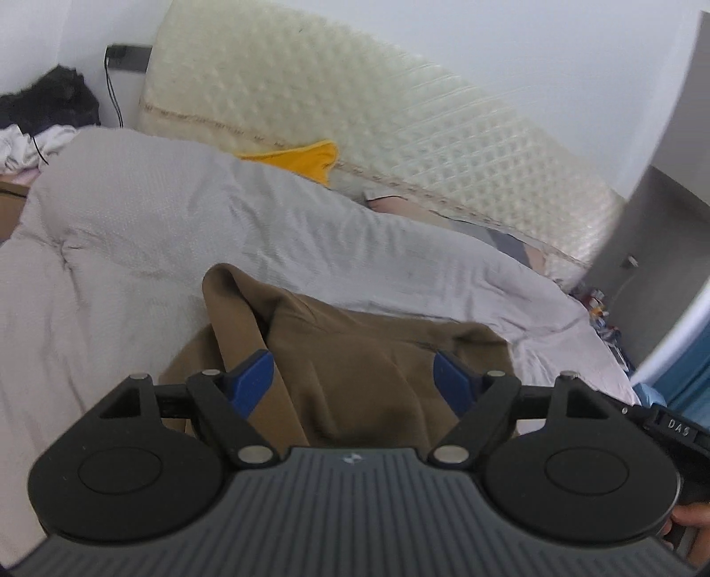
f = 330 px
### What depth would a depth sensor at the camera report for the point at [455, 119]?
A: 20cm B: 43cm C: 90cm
C

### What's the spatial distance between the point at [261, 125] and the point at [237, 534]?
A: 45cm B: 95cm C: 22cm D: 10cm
B

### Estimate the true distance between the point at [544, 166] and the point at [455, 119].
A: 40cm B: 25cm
A

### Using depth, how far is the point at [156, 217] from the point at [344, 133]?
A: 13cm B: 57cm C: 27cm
B

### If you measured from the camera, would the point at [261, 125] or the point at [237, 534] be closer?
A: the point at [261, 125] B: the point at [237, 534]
B

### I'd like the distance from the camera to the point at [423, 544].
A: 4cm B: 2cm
A

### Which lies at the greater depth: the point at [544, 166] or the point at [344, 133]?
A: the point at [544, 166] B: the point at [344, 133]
A

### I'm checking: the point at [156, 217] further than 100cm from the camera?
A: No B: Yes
A

